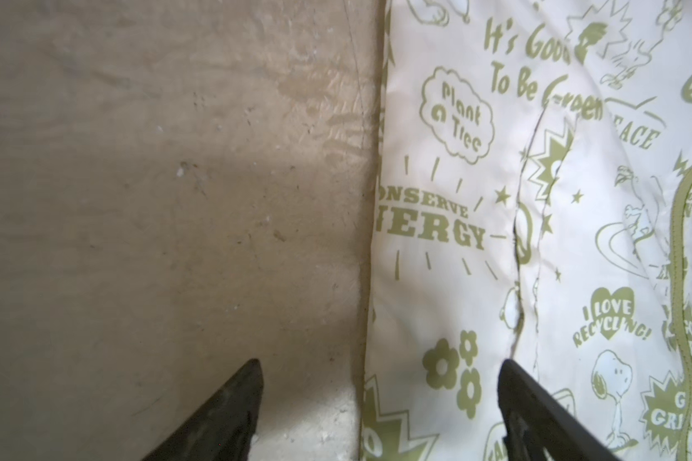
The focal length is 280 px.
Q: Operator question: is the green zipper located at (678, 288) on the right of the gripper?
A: Yes
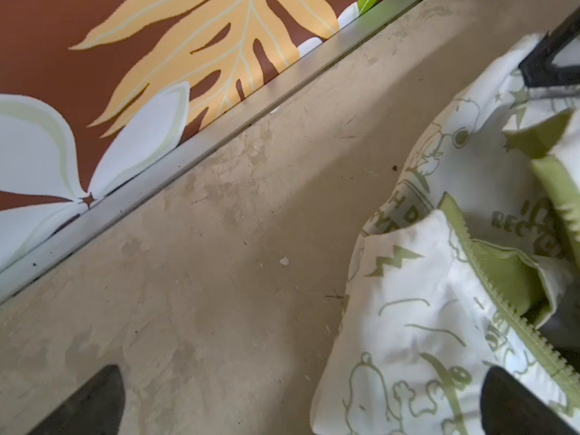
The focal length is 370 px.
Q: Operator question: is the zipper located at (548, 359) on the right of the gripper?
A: Yes
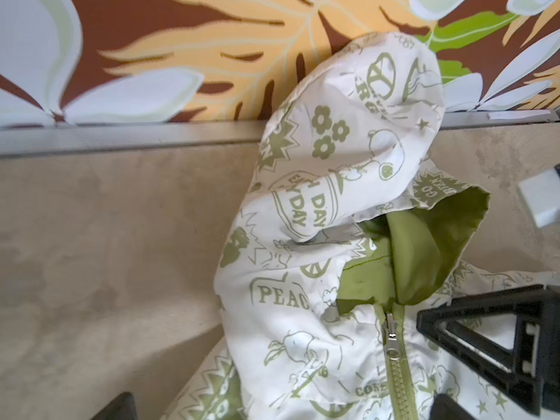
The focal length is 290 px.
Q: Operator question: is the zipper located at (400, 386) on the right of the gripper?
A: Yes
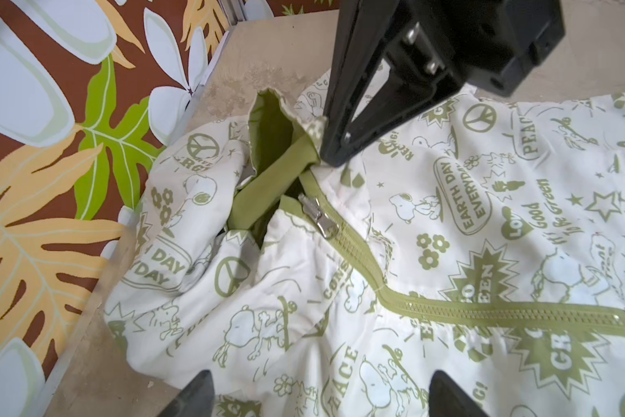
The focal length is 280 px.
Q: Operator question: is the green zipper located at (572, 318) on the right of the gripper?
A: Yes
